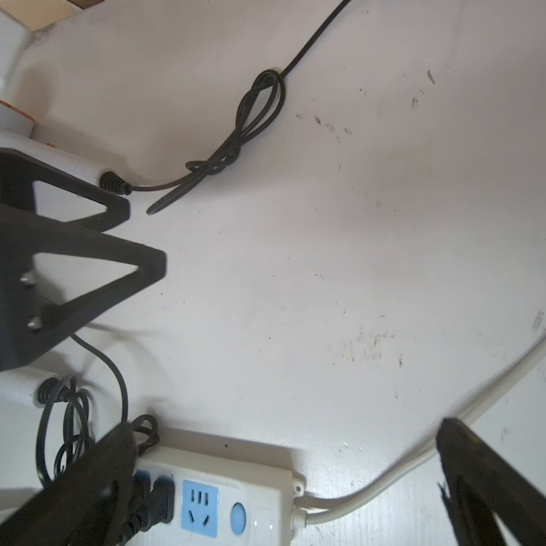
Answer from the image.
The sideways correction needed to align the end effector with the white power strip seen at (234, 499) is 3.6 cm left.
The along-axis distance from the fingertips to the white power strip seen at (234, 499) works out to 7.1 cm.
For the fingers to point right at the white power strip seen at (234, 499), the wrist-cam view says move down.
